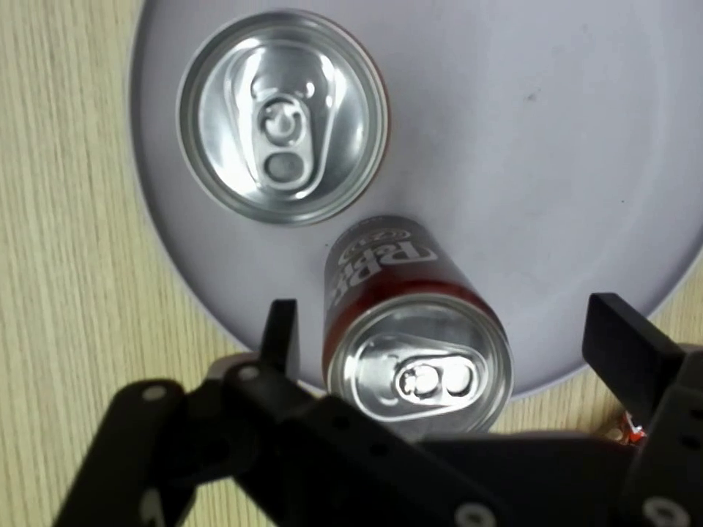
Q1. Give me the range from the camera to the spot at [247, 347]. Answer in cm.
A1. 24.6 centimeters

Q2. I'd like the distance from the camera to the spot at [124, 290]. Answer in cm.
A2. 25.4 centimeters

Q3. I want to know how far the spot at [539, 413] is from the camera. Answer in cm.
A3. 28.0 centimeters

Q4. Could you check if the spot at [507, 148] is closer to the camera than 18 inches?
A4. yes

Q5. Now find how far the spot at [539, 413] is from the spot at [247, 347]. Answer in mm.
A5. 155 millimeters

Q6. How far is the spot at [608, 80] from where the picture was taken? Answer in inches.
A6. 9.4 inches

